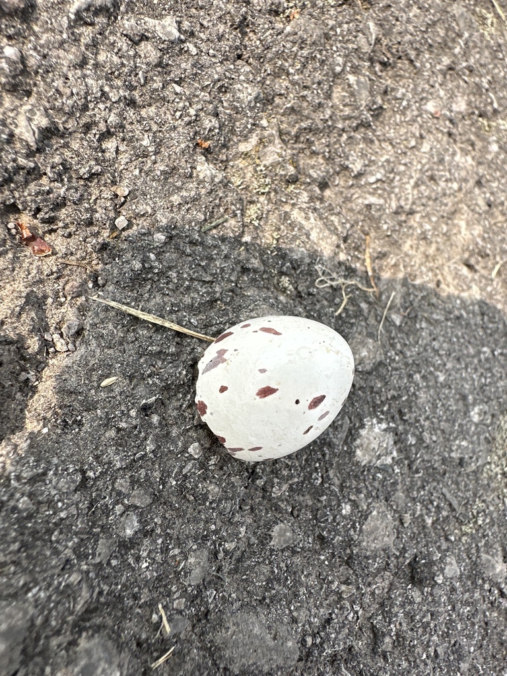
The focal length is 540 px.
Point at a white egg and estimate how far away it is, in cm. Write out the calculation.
Pixel: (272, 385)
Edges: (206, 422), (346, 343)
Size in pixels = √((346 - 206)² + (422 - 343)²) = 161 px
Actual size ≈ 2.1 cm
Distance from the camera = focal length · actual size / size in pixels = 540 · 2.1 / 161 = 7.0 cm
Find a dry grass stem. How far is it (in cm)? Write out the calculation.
Pixel: (152, 319)
Edges: (90, 296), (213, 340)
Size in pixels = √((213 - 90)² + (340 - 296)²) = 131 px
Actual size ≈ 1.9 cm
Distance from the camera = focal length · actual size / size in pixels = 540 · 1.9 / 131 = 7.8 cm
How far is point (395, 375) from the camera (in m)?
0.092
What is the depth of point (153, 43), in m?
0.083
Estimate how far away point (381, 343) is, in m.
0.092
